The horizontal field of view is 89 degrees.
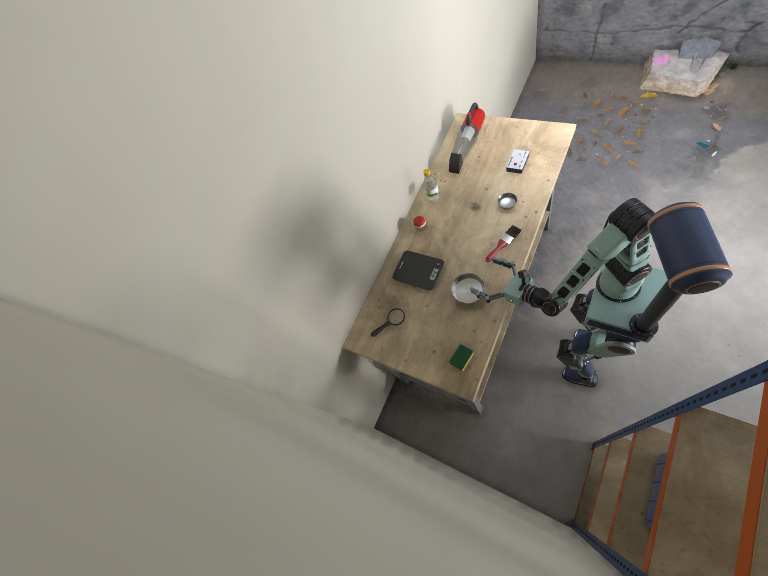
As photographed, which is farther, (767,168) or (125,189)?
(767,168)

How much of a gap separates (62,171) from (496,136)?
1938mm

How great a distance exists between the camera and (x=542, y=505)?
212.2cm

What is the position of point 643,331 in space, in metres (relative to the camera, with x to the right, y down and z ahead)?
(0.909, 0.152, 1.377)

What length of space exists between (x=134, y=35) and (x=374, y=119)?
940 millimetres

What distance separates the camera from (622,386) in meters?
2.247

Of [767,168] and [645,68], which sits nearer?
[767,168]

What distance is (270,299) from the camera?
1341mm

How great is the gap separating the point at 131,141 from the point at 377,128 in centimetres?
100.0

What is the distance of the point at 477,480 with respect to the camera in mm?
2262

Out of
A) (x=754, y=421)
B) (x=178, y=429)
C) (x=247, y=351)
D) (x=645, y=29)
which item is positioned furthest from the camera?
(x=645, y=29)

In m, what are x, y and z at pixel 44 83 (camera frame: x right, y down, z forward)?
(-0.587, -0.353, 0.680)

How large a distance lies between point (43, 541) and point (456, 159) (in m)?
2.105

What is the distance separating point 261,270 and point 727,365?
8.126 ft

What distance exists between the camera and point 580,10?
9.857 ft

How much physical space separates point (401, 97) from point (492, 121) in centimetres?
70.8

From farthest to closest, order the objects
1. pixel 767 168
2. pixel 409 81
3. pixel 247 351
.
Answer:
pixel 767 168, pixel 409 81, pixel 247 351

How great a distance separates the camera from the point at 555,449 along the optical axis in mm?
2213

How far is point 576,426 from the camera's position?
2230mm

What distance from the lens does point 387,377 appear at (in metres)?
2.518

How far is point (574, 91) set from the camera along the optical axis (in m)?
3.233

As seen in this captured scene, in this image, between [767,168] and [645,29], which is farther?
[645,29]

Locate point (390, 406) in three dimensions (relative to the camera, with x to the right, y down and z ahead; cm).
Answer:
(4.3, 78.0, 258.7)
